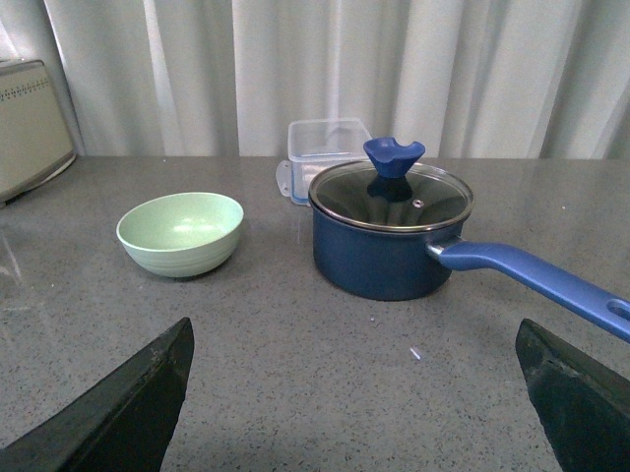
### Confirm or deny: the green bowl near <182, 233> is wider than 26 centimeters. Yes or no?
no

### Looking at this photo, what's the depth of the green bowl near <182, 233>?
I'd say 49 centimeters.

